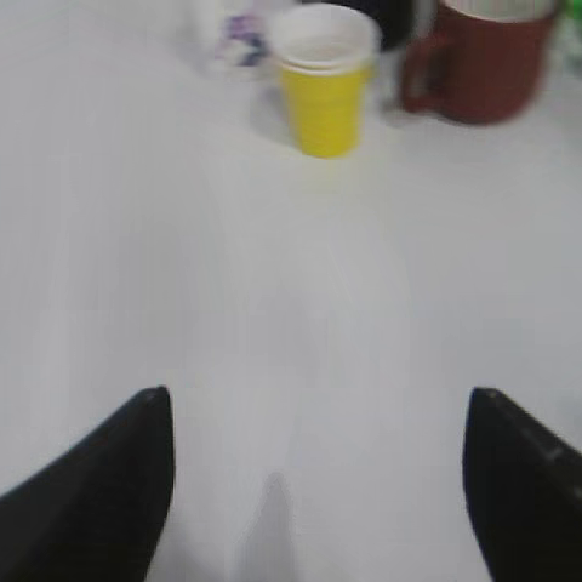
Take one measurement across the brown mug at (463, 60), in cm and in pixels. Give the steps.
Real size ≈ 10.2 cm
Opposite edges: (402, 57), (545, 64)
Size in the image = sqrt((545 - 402)^2 + (64 - 57)^2) = 143 px
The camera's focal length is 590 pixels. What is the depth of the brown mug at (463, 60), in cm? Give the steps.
Distance from the camera = focal length * real size / size in the image = 590 * 10.2 / 143 = 42.1 cm
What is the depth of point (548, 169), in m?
0.417
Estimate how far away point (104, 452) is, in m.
0.088
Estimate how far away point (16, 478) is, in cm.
28.9
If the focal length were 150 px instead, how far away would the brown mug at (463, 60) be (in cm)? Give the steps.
Distance from the camera = focal length * real size / size in the image = 150 * 10.2 / 143 = 10.7 cm
